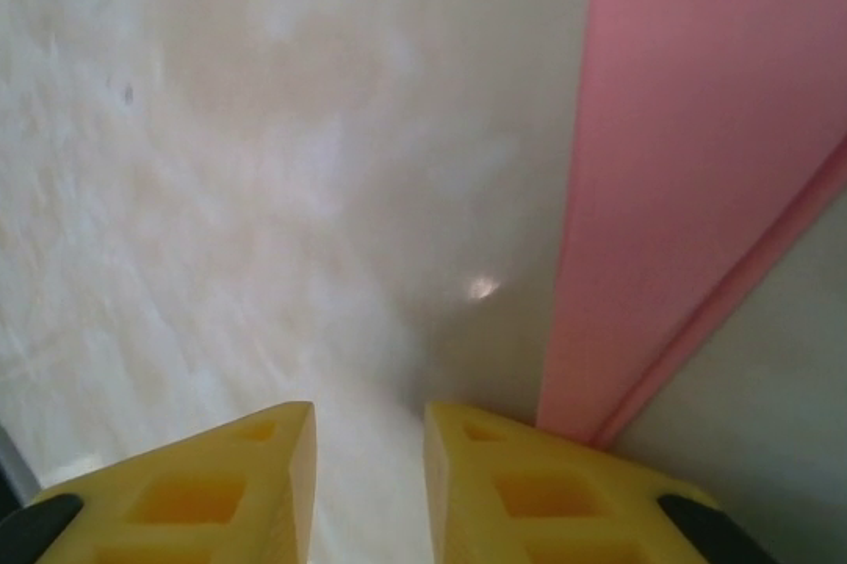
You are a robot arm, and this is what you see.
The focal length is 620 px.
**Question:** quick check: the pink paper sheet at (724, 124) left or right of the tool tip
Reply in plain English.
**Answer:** Right, I think.

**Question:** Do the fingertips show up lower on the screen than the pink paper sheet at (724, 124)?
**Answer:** Yes.

